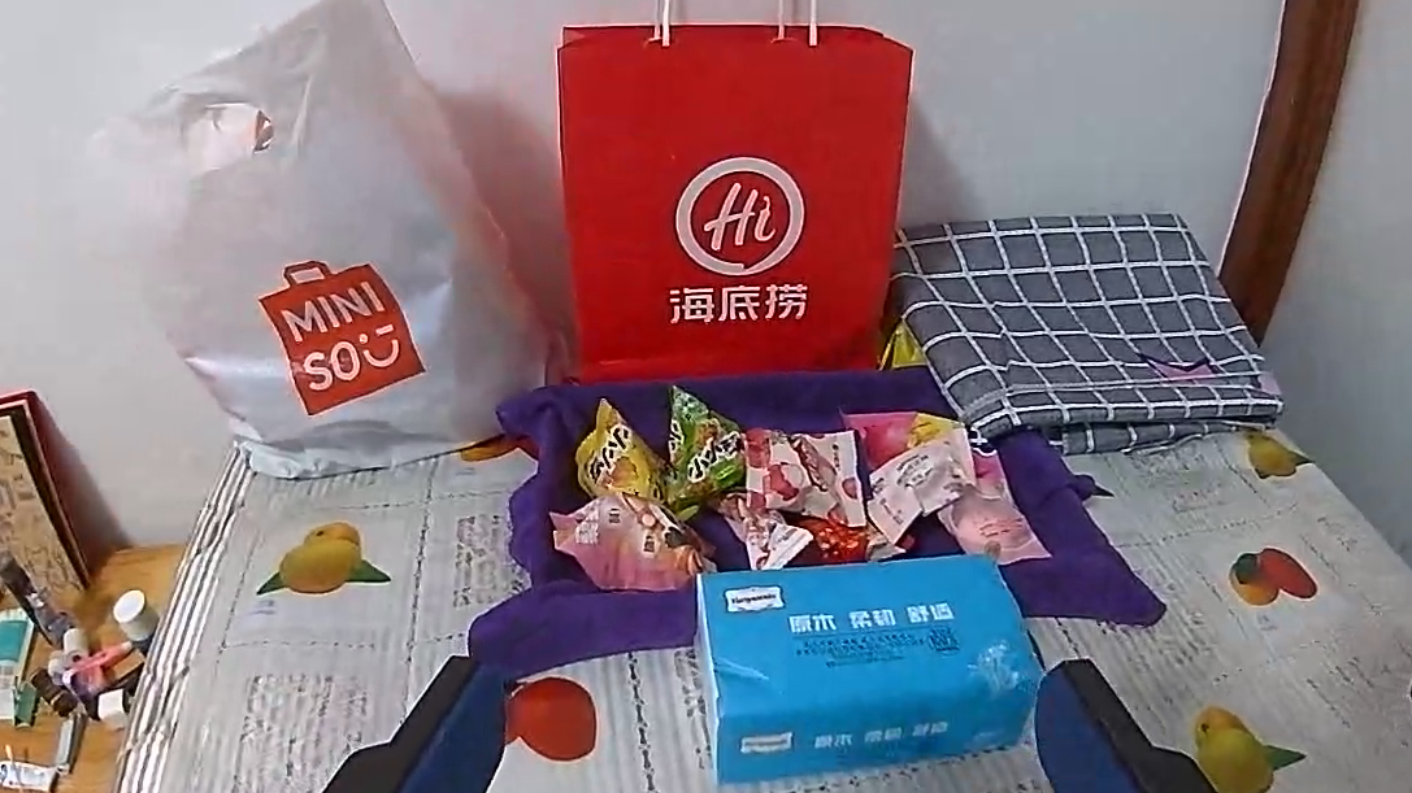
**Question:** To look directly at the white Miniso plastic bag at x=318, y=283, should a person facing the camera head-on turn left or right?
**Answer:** Right

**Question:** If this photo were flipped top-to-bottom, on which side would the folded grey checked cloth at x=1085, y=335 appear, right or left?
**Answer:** Right

